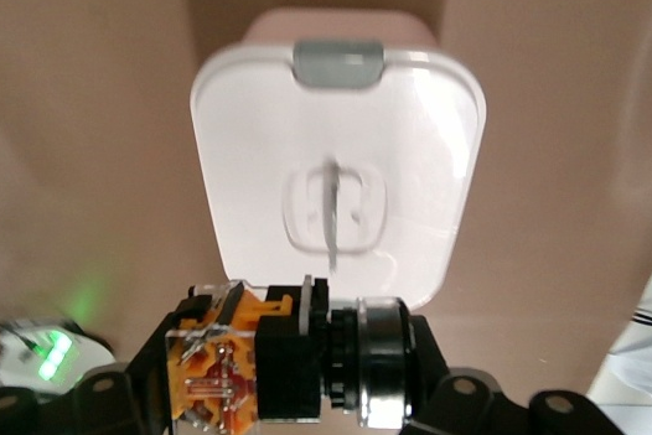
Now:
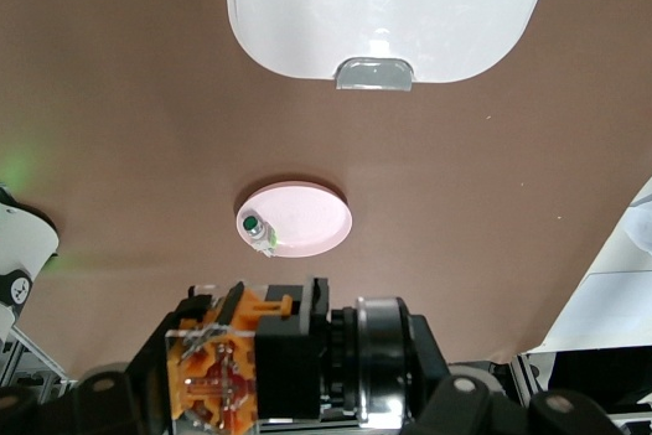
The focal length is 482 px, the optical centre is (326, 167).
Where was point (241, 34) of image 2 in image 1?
hidden
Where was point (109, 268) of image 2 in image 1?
hidden
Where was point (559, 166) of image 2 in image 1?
[532, 323]
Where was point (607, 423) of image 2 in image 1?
on the gripper
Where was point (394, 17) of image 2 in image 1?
[340, 279]
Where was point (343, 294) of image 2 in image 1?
hidden
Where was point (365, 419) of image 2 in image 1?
moved
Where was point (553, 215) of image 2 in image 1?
[536, 357]
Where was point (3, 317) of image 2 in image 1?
hidden
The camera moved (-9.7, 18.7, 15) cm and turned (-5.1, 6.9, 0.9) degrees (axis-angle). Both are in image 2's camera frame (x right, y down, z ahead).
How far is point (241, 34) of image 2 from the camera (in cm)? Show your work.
Match in image 1: hidden, so can't triangulate
Estimated depth ≈ 37.3 cm
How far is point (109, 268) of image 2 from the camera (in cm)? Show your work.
Match in image 1: hidden, so can't triangulate
Estimated depth ≈ 86.2 cm
